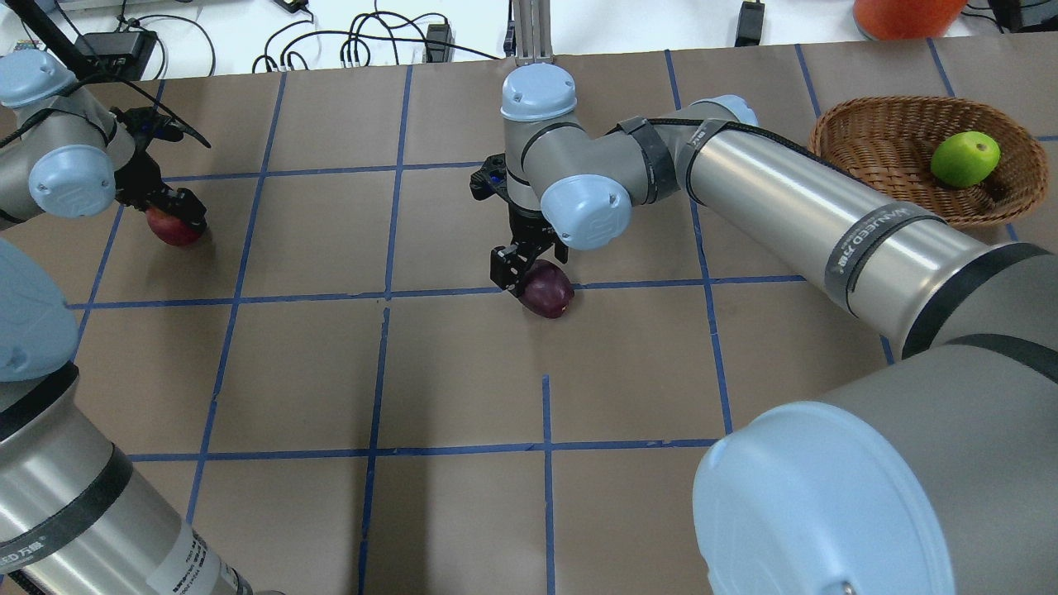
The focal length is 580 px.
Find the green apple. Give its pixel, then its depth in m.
(968, 158), 0.844 m
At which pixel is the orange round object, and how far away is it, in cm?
(889, 20), 109.7 cm
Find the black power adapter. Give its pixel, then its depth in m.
(750, 20), 1.170 m
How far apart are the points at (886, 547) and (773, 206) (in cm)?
28.5
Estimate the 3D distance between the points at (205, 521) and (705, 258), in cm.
80.1
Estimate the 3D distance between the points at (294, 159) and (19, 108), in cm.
40.2
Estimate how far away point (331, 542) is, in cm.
74.9
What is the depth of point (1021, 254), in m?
0.293
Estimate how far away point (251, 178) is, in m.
0.997
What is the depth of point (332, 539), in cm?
75.0
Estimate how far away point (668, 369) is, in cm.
82.6
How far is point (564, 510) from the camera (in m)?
0.748
